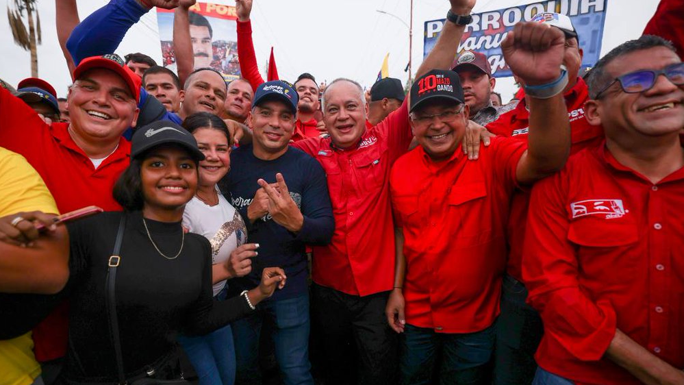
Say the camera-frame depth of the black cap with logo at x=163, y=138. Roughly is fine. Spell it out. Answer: one thousand one hundred millimetres
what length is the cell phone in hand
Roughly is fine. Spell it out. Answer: one hundred forty-one millimetres
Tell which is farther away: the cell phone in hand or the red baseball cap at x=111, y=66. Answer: the red baseball cap
